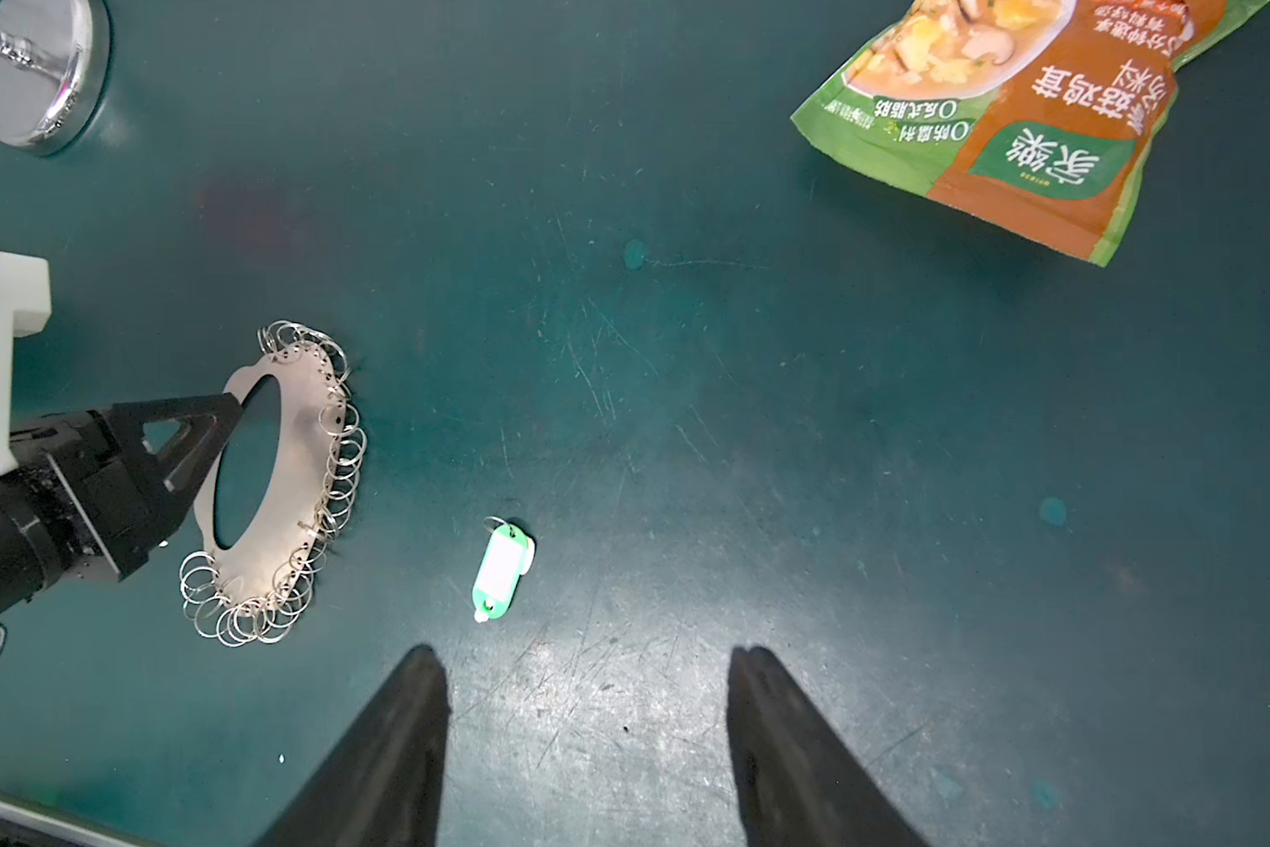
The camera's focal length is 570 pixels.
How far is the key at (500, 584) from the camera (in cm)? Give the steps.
Actual size ≈ 5.1 cm
Edge pixels: (494, 619), (512, 522)
Size in pixels = √((512 − 494)² + (619 − 522)²) = 99 px
Distance = focal length × actual size ÷ size in pixels = 570 × 5.1 ÷ 99 = 29.4 cm
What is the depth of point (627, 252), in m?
0.310
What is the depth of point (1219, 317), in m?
0.223
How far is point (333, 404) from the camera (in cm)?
36.5
